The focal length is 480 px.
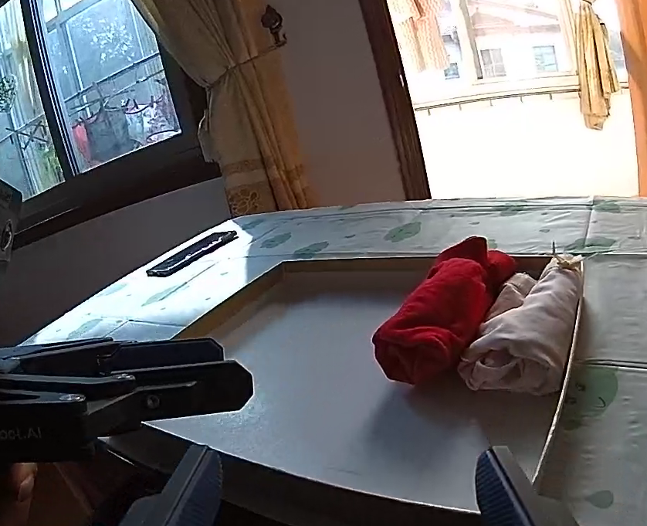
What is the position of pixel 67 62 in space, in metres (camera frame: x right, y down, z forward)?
(-0.943, -0.770, 1.455)

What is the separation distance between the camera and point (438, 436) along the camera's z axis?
239mm

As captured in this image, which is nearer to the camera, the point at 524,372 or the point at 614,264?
the point at 524,372

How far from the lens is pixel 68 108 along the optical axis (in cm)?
151.0

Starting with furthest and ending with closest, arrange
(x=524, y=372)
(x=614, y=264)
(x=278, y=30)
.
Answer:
(x=278, y=30), (x=614, y=264), (x=524, y=372)

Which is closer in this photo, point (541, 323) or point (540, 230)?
point (541, 323)

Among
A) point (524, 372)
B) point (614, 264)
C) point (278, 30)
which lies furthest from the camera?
point (278, 30)

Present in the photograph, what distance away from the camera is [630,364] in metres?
0.243

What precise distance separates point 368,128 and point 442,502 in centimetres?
119.8

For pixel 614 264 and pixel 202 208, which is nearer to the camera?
pixel 614 264

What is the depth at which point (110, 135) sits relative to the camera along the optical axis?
4.982ft

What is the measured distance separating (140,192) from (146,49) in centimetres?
49.8

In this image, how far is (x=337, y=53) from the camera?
1.233 meters

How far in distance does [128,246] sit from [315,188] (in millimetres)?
663

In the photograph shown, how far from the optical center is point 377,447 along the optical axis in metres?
0.241

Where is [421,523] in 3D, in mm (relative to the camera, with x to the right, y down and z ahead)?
(40, 106, 169)

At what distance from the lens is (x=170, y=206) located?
142.8 centimetres

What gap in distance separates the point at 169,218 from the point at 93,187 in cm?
35.2

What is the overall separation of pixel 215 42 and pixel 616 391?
1.279 m

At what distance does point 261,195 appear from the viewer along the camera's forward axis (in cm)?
127.5

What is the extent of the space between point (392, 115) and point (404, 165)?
0.482 feet

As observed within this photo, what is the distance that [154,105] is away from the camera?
1457 mm

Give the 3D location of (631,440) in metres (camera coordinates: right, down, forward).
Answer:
(0.157, 0.085, 0.189)
